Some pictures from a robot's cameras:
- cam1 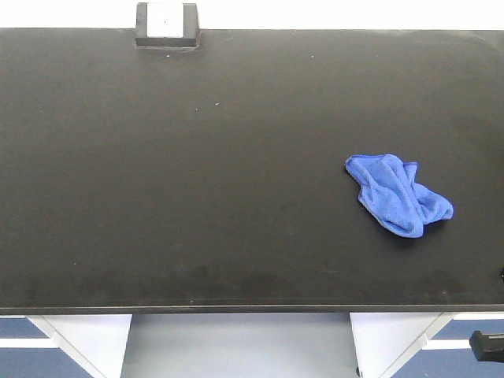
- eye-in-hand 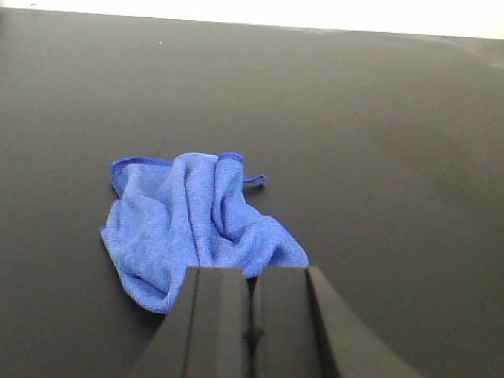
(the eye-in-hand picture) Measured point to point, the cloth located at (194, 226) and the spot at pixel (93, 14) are 65.2 cm apart.
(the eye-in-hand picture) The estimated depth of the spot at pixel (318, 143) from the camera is 54.5 cm.
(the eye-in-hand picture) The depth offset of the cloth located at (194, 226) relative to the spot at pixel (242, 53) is -43.1 cm.
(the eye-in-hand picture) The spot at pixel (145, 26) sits 83.9 cm from the camera.
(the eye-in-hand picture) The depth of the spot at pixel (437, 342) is 33.6 cm.
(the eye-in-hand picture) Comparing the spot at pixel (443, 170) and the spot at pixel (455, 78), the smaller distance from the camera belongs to the spot at pixel (443, 170).
